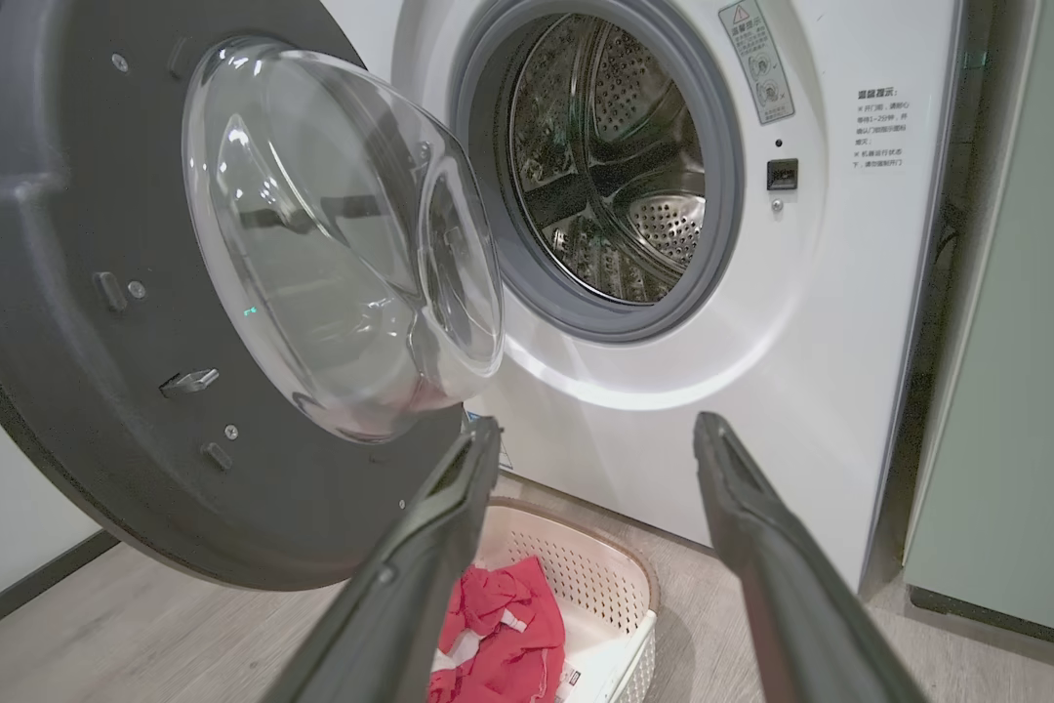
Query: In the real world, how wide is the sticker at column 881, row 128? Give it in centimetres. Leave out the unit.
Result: 3
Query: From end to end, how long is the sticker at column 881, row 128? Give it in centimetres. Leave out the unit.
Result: 5
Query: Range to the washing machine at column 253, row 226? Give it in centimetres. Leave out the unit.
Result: 23
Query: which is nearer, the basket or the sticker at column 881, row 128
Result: sticker
